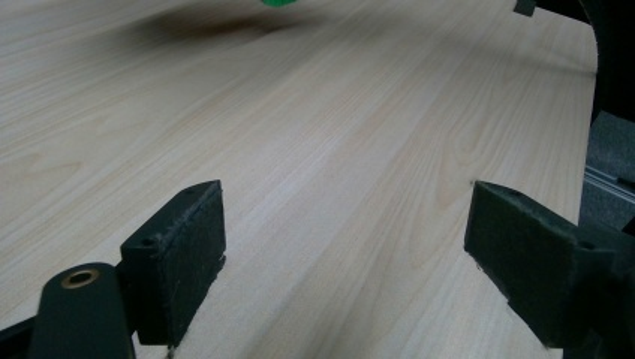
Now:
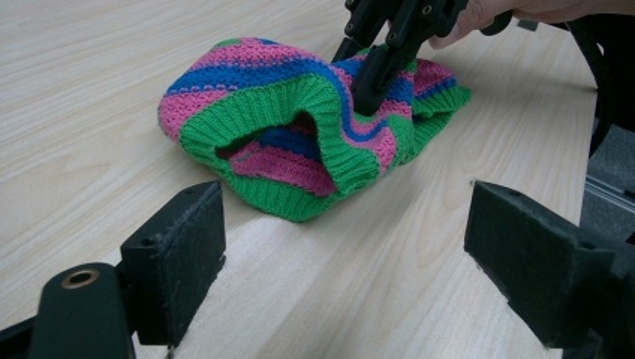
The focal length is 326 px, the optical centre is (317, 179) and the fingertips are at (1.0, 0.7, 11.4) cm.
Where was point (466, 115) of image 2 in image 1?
[461, 105]
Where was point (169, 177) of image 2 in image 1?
[146, 176]
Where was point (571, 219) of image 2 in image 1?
[570, 217]
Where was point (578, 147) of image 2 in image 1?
[577, 137]
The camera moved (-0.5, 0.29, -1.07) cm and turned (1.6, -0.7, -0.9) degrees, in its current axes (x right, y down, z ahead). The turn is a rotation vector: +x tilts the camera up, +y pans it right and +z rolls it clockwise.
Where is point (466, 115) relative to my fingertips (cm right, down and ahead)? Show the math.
In image 1: (461, 105)
Lens distortion: small
Without the rotation = (461, 105) rotated by (-1.6, 0.7, 0.9) degrees = (466, 116)
Parallax in y = 116 - 115 = 1 px, too small to triangulate
Depth: about 24.8 cm
Right of the camera = (x - centre x) * depth / focal length = (466 - 317) * 24.8 / 326 = 11.3 cm
Down from the camera = (y - centre y) * depth / focal length = (115 - 179) * 24.8 / 326 = -4.9 cm
From the fingertips = (right, down, depth) - fingertips = (11.3, -4.9, 24.8) - (1.0, 0.7, 11.4) = (10.3, -5.6, 13.4) cm
Would the fingertips close on that exact spot? no
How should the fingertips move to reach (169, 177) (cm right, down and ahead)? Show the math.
In image 1: (146, 176)
Lens distortion: small
Without the rotation = (146, 176) rotated by (-1.6, 0.7, 0.9) degrees = (151, 182)
Parallax in x = 151 - 169 = -18 px
Pixels from centre = 151 - 317 = -166 px
Depth = (focal length * move right - pixels from centre * move ahead) / parallax = (326 * (-0.5) - (-166) * (-1.07)) / (-18) = (-163 - 177.62) / (-18) = -340.62 / (-18) = 18.9 cm
Right of the camera = (x - centre x) * depth / focal length = (169 - 317) * 18.9 / 326 = -8.6 cm
Down from the camera = (y - centre y) * depth / focal length = (177 - 179) * 18.9 / 326 = -0.1 cm
From the fingertips = (right, down, depth) - fingertips = (-8.6, -0.1, 18.9) - (1.0, 0.7, 11.4) = (-9.6, -0.8, 7.5) cm
Would the fingertips close on that exact spot? no
